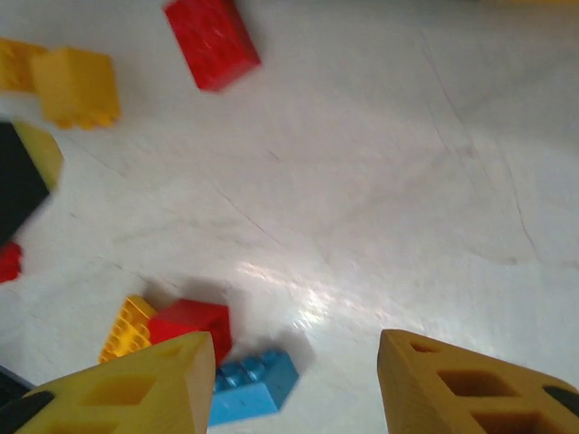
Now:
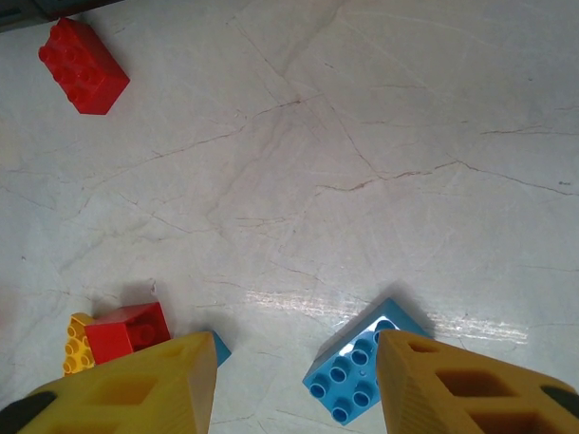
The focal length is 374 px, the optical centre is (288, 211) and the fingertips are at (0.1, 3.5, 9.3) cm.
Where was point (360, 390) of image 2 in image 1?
out of view
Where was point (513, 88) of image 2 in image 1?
out of view
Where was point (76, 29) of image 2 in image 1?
out of view
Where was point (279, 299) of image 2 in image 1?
[374, 343]
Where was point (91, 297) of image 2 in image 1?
[146, 278]
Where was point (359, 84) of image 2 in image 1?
[552, 157]
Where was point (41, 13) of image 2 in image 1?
out of view
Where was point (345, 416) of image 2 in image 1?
out of view
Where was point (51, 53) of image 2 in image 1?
[182, 11]
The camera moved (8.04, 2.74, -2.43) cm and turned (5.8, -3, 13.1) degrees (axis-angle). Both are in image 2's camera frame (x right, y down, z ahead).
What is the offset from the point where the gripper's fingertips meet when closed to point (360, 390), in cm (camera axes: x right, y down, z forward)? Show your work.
Same point in image 1: out of view, so can't triangulate
Depth ~ 18.3 cm
Right of the camera = (x - centre x) * depth / focal length = (360 - 288) * 18.3 / 374 = 3.5 cm
Down from the camera = (y - centre y) * depth / focal length = (390 - 211) * 18.3 / 374 = 8.8 cm
From the fingertips = (right, down, depth) - fingertips = (3.5, 8.8, 18.3) - (0.1, 3.5, 9.3) = (3.4, 5.3, 9.0) cm
Between the fingers? no
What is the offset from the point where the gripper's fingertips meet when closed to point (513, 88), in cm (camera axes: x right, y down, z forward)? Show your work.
Same point in image 1: out of view, so can't triangulate
Depth ~ 15.5 cm
Right of the camera = (x - centre x) * depth / focal length = (513 - 288) * 15.5 / 374 = 9.3 cm
Down from the camera = (y - centre y) * depth / focal length = (88 - 211) * 15.5 / 374 = -5.1 cm
From the fingertips = (right, down, depth) - fingertips = (9.3, -5.1, 15.5) - (0.1, 3.5, 9.3) = (9.2, -8.6, 6.2) cm
Between the fingers? no
